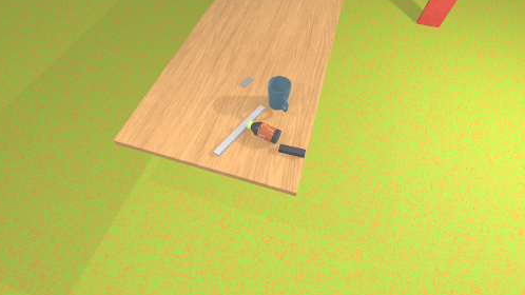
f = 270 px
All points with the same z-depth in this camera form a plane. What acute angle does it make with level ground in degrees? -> 32
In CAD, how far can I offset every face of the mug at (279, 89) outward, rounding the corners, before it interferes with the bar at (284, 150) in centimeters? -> 13.5
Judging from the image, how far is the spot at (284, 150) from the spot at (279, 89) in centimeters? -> 27.6
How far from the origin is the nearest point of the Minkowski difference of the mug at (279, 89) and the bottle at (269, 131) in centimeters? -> 8.4
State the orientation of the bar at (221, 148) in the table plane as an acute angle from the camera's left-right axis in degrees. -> 53
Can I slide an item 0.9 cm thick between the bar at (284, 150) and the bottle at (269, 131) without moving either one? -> yes
